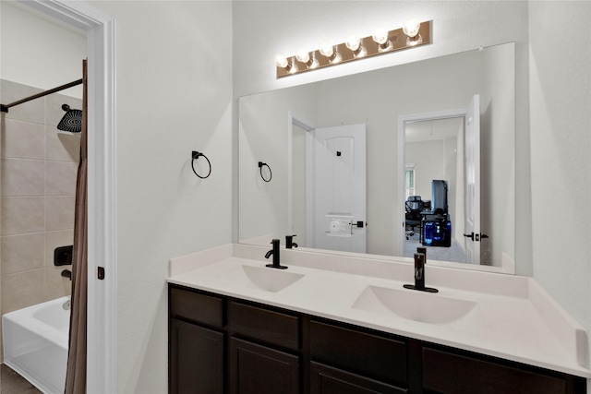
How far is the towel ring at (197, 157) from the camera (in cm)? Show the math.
Endpoints: (201, 152), (201, 179)
Real size ≈ 16.4 cm
Apparent size = 179 - 152 = 27 px
Focal length ≈ 280 px
Distance = focal length * real size / apparent size = 280 * 16.4 / 27 = 170.1 cm
